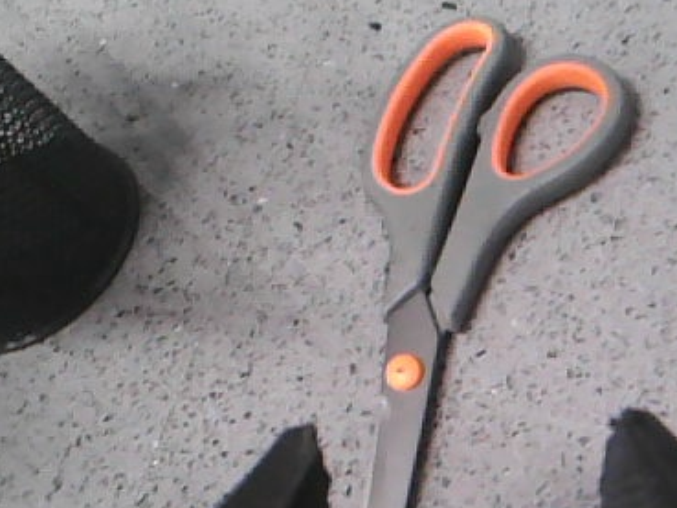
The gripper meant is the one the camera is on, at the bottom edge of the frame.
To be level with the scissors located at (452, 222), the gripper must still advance 146 millimeters.
